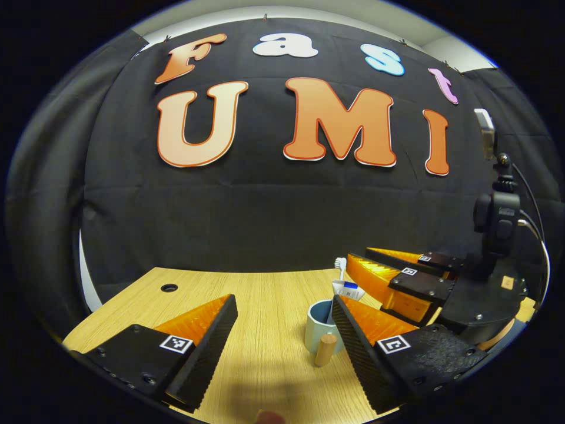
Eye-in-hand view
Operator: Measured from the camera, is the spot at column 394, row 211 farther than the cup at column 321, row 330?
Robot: yes
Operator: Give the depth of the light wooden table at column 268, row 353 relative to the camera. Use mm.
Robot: approx. 232 millimeters
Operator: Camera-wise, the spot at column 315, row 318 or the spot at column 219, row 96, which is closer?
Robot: the spot at column 315, row 318
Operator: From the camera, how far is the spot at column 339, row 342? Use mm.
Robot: approx. 218 millimeters
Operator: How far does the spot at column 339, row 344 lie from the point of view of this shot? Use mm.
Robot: approx. 222 millimeters
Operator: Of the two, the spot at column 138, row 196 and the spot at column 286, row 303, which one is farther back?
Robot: the spot at column 138, row 196
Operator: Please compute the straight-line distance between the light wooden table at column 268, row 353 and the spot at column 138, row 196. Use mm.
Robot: approx. 644 millimeters
